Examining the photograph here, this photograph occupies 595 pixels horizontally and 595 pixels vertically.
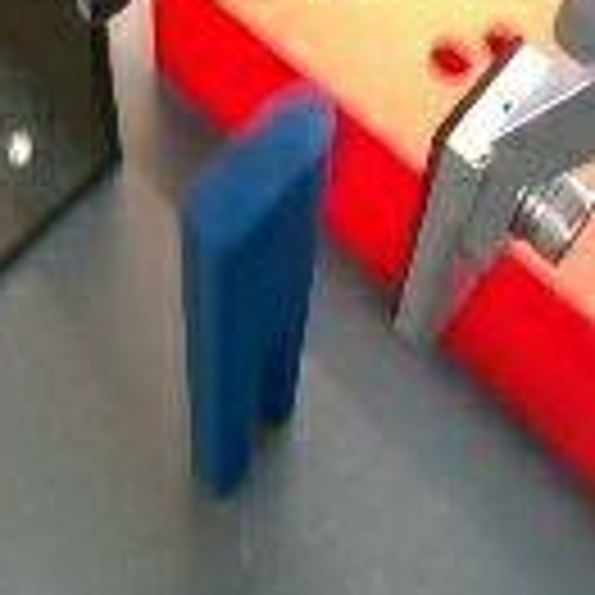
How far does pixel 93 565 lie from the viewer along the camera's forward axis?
21.1 cm

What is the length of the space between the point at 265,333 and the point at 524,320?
8.6 cm

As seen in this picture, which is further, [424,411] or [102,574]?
[424,411]

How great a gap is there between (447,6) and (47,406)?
174 millimetres

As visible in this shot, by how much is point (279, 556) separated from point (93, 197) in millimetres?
125

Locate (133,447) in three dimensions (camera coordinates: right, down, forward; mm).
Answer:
(-53, 37, 228)

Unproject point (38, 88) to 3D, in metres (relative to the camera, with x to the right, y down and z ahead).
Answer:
(-0.106, -0.064, 0.278)

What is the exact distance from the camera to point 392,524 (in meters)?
0.227

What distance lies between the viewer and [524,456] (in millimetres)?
241

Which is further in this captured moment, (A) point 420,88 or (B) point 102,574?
(A) point 420,88

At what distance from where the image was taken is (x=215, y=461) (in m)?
0.209

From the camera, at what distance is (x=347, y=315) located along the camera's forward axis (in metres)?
0.258

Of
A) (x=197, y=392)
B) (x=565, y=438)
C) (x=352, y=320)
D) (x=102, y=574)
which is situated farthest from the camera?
(x=352, y=320)

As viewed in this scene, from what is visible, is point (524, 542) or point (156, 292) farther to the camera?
point (156, 292)

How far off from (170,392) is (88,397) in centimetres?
2.8

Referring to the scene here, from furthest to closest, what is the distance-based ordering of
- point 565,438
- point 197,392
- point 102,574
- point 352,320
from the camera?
point 352,320 > point 565,438 > point 102,574 > point 197,392

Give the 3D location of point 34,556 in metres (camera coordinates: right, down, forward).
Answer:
(-0.080, 0.059, 0.210)

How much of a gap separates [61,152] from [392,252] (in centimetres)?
13.0

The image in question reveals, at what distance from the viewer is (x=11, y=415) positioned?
228mm

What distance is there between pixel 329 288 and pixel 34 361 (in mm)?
106

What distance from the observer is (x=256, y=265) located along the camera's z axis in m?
0.157

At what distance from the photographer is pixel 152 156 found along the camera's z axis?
280 millimetres

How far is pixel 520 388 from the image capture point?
0.239 metres
